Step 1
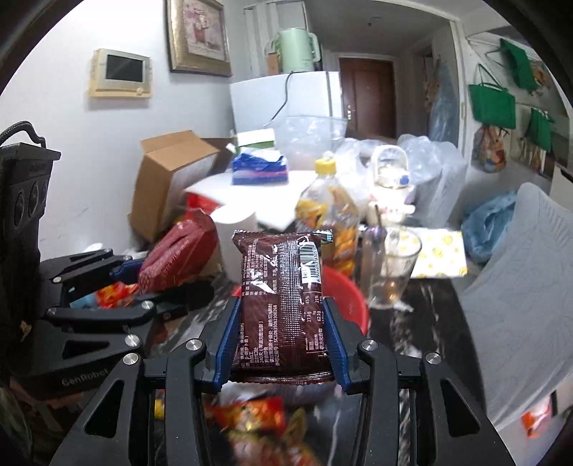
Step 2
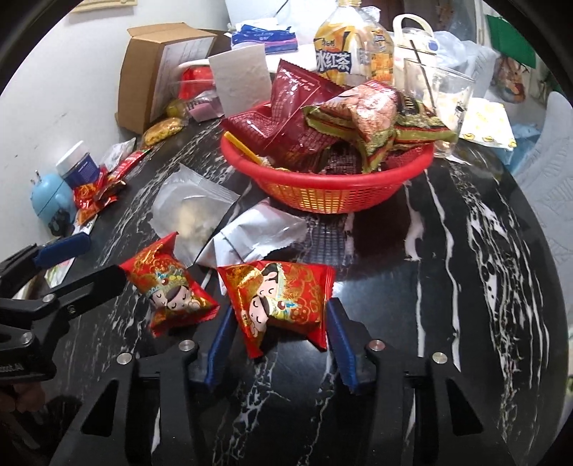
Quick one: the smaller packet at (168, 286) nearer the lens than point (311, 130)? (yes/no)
yes
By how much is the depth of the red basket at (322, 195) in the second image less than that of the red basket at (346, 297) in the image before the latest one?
15.7cm
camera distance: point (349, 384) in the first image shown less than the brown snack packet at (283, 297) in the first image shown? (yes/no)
yes
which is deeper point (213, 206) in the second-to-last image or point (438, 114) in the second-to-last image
point (438, 114) in the second-to-last image
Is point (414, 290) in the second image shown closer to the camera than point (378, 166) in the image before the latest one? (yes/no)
yes
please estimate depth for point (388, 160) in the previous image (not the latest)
40.8cm
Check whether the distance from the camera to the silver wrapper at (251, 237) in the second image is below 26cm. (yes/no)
yes
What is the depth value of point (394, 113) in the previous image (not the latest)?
281.6cm
